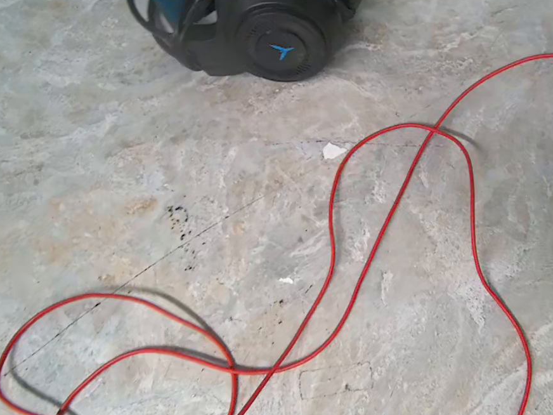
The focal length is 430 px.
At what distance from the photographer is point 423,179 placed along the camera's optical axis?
1.168 feet

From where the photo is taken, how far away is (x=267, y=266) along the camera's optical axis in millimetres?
372

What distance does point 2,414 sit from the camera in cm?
39.5

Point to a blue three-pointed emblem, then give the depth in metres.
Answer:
(281, 49), 0.367 metres

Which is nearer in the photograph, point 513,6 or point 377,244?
point 377,244

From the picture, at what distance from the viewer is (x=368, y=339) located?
33.1 cm

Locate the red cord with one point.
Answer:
[431,131]

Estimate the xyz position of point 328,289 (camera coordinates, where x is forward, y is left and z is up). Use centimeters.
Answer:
(35.2, -4.4, -6.2)

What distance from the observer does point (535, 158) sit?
332 millimetres

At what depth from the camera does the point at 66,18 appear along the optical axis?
1.671ft

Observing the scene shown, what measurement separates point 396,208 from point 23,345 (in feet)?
0.999

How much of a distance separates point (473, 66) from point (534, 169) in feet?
0.371

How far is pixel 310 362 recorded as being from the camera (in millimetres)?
339

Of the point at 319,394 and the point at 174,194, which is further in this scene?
the point at 174,194

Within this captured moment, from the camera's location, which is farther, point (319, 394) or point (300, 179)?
point (300, 179)

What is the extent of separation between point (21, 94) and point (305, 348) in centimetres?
35.0

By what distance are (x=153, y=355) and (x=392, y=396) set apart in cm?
18.7

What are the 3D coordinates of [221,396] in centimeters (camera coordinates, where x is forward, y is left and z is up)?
(35.1, 3.6, -13.3)

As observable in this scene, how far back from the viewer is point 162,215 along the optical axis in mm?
412
